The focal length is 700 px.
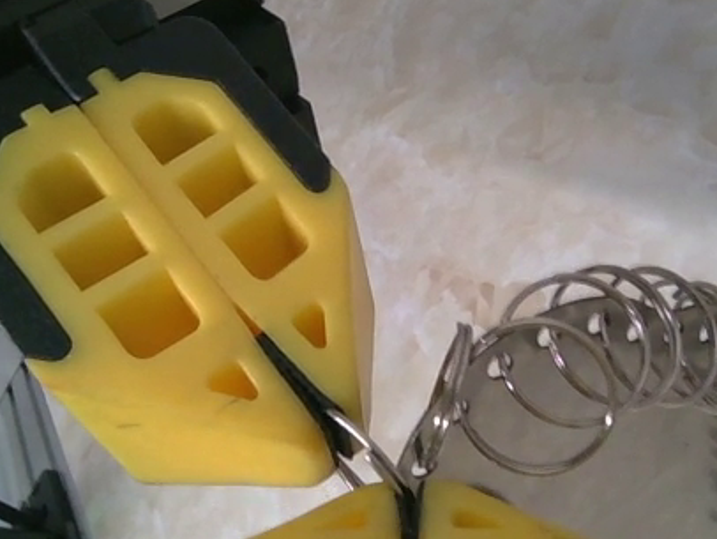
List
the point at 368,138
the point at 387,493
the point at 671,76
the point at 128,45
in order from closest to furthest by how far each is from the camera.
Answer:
the point at 387,493 → the point at 128,45 → the point at 671,76 → the point at 368,138

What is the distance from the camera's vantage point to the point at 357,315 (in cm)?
10.4

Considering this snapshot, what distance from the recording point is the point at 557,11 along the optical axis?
357 mm

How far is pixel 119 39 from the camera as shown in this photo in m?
0.115

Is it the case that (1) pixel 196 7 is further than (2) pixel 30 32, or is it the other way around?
(1) pixel 196 7

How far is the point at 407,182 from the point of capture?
0.395m

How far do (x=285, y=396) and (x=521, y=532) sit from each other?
36 mm

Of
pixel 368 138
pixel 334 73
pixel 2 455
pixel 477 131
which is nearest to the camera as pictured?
pixel 477 131

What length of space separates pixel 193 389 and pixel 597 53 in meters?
0.293

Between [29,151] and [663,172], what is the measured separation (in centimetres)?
24.0

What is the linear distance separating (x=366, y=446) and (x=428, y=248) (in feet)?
0.880

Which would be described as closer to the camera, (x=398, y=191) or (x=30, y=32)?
(x=30, y=32)

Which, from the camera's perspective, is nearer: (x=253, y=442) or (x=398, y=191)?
(x=253, y=442)

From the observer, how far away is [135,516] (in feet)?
1.525

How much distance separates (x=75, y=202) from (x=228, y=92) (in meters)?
0.029

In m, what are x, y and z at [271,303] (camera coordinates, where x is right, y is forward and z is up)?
(-0.012, 0.100, -0.005)

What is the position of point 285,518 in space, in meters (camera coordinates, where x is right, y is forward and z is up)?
(-0.037, 0.358, -0.126)

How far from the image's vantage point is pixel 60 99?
111 millimetres

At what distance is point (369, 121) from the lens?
0.450 meters

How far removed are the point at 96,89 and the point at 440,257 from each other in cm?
25.4

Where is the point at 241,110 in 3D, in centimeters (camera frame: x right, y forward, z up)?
(-1.9, 11.2, 2.5)

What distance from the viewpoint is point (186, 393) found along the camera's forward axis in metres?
0.094

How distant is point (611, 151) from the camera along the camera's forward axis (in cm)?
29.5
